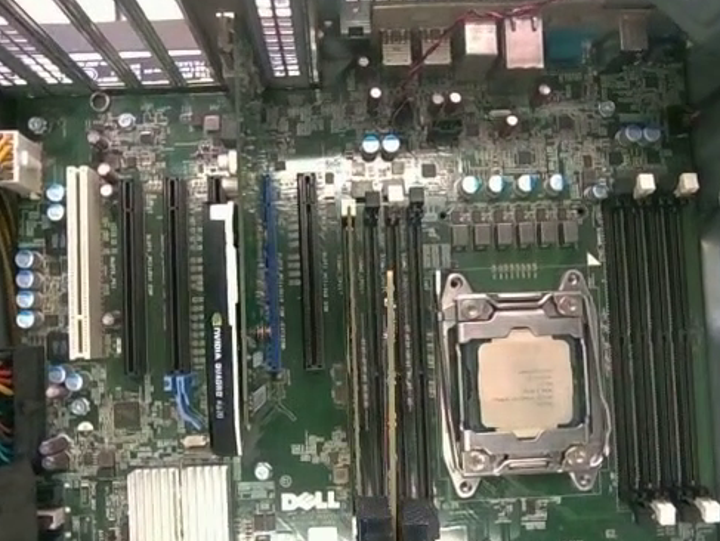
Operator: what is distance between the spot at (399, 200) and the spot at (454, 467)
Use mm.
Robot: roughly 124 mm
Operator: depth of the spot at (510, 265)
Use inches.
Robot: That's 10.9 in.
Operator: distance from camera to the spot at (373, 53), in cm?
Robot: 27.5 cm, roughly.
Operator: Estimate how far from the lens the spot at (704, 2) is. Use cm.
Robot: Estimated at 22.3 cm.
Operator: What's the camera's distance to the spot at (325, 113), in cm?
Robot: Estimated at 28.1 cm.
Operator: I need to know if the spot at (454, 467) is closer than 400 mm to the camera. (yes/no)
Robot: yes
